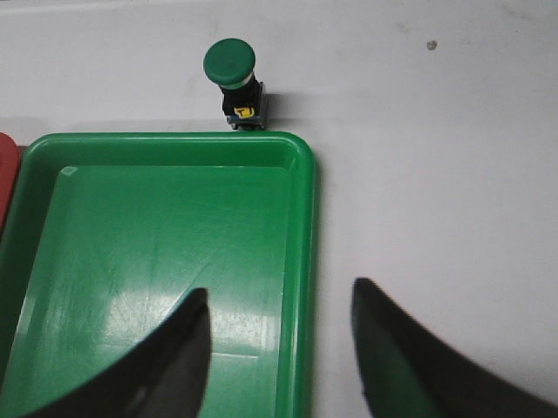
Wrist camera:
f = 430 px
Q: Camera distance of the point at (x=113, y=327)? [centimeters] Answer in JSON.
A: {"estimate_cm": 33.0}
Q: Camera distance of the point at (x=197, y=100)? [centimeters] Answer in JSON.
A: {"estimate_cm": 39.5}
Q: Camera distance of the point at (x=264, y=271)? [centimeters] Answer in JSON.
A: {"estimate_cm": 33.0}
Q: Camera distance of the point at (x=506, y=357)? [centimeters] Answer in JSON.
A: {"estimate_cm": 28.7}
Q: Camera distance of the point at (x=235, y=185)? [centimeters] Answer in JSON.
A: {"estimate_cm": 35.9}
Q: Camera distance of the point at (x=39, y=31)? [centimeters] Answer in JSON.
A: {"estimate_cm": 45.7}
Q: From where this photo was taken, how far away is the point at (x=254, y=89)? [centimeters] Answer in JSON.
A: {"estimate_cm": 33.4}
